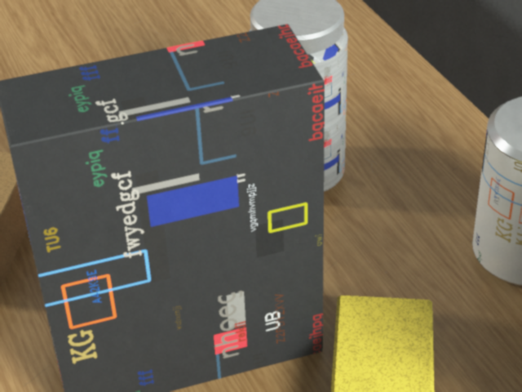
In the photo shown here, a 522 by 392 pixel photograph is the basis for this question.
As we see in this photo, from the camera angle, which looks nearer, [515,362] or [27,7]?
[515,362]

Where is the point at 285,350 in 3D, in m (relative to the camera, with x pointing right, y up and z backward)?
(0.016, -0.096, -0.705)

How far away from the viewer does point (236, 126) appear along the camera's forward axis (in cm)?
58.3

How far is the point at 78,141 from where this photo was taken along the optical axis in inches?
21.97

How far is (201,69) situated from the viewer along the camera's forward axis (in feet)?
1.944

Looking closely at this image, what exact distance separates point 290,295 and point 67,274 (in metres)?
0.139

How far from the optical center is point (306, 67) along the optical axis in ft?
1.938

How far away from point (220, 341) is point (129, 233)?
0.367ft

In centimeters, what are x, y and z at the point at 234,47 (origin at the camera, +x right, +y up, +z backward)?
(-1.4, 7.9, -60.7)

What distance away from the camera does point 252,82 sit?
582mm

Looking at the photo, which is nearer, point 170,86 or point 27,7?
point 170,86

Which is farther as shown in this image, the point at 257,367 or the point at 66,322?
the point at 257,367

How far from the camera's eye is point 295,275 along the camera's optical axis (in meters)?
0.666

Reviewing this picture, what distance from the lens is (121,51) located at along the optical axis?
98.7 cm

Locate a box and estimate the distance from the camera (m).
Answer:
(175, 209), 0.605 m

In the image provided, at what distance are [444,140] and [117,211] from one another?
362 mm

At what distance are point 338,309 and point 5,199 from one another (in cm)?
24.2

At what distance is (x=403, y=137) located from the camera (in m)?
0.882
